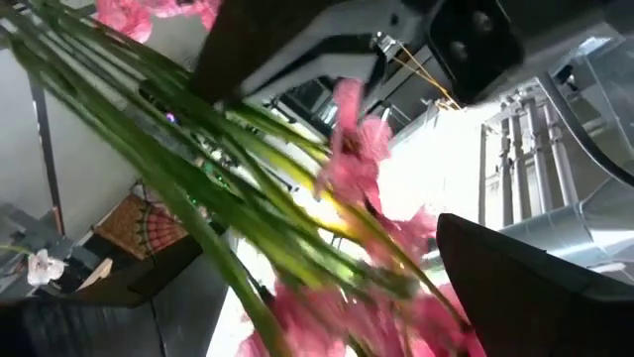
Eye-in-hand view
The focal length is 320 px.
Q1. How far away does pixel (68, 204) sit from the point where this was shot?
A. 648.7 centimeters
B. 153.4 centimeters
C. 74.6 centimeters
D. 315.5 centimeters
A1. D

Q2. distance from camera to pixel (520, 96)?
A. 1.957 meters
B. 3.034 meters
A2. B

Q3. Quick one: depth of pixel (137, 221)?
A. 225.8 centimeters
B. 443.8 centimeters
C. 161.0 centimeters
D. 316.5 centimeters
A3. B

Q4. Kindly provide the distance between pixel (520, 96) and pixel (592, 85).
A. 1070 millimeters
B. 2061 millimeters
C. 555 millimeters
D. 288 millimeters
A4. A

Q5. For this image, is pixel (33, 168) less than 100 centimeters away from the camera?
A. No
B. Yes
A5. A

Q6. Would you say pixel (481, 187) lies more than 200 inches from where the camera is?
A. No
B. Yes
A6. A

